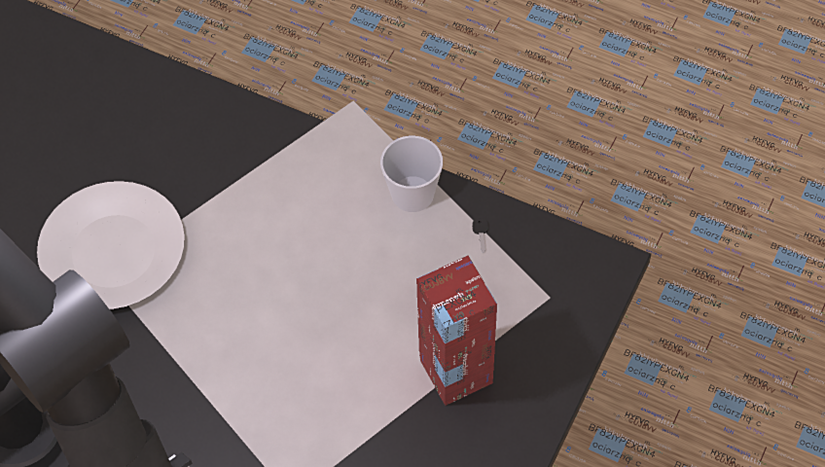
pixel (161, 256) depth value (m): 2.1
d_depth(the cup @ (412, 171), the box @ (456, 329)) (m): 0.3
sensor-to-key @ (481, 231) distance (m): 2.1
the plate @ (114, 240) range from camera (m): 2.1
